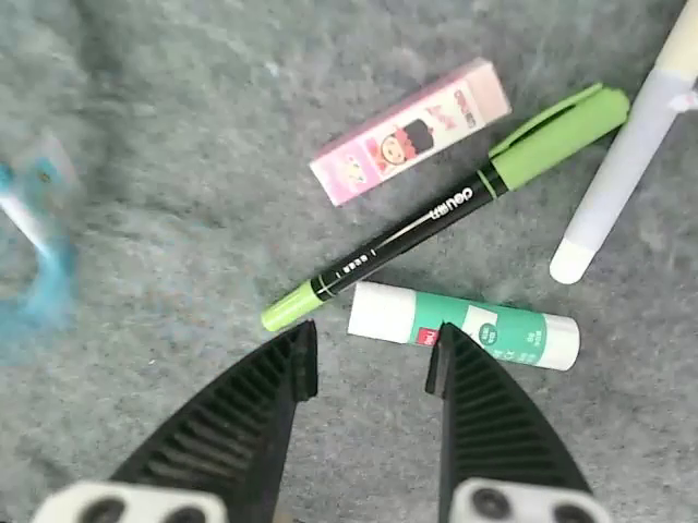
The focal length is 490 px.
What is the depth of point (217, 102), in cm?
15.6
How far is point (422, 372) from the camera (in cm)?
20.3
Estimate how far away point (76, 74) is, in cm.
15.3
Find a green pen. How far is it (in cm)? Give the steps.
Location: (437, 207)
Endpoints: (275, 302), (624, 95)
Size in pixels = sqrt((624 - 275)^2 + (302 - 95)^2) = 406 px
Physical size ≈ 13.5 cm
Distance from the camera = focal length * physical size / size in pixels = 490 * 13.5 / 406 = 16.3 cm
